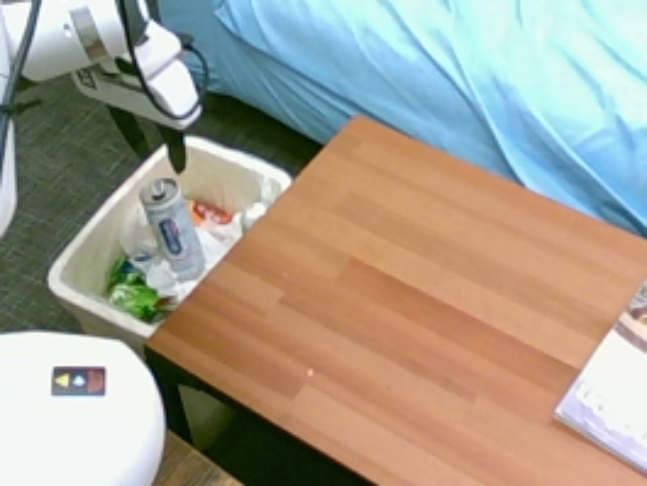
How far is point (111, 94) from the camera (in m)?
1.193
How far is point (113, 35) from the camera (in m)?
0.991
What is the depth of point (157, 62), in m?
1.091
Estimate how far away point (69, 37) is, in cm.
97.7
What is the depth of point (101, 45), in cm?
99.3
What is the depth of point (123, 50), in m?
1.013
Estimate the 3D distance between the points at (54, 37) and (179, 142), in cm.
27.6
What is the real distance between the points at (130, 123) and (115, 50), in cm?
24.9
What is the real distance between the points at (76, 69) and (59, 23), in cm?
5.7
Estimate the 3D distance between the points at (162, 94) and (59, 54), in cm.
14.9
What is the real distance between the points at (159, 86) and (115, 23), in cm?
12.8
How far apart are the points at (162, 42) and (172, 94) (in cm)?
5.9
